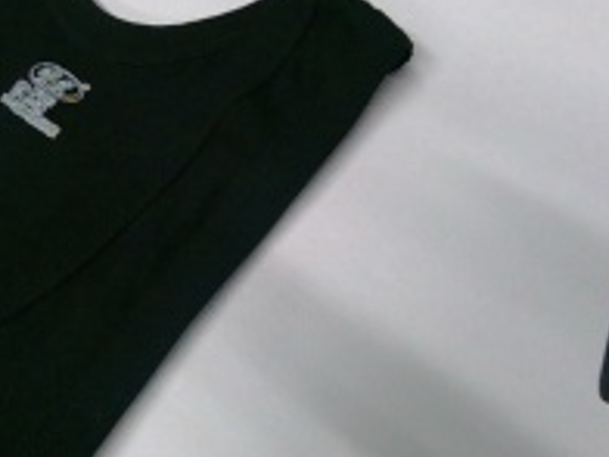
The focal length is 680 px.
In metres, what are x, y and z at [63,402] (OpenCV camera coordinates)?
(-0.064, 0.047, 0.174)

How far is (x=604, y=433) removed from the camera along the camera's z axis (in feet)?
0.530

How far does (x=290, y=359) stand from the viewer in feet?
0.574

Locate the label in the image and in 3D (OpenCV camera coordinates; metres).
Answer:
(45, 97), at (-0.088, -0.044, 0.217)

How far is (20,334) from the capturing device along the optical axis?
0.183 meters

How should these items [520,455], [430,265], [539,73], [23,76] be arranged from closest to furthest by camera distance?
[520,455] → [430,265] → [539,73] → [23,76]

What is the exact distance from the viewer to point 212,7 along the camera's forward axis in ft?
0.747

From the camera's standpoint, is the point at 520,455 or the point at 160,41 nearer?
the point at 520,455

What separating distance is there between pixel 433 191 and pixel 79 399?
0.363 feet

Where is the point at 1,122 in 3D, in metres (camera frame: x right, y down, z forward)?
(-0.103, -0.036, 0.216)

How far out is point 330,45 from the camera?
0.212 metres

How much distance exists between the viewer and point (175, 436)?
0.169m

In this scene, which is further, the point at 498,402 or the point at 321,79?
the point at 321,79

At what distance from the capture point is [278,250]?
0.188 metres

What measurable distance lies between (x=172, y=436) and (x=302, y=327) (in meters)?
0.043

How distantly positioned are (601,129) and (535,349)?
0.211 feet

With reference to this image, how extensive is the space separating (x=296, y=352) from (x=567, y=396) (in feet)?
0.206

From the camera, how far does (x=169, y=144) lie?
204 mm
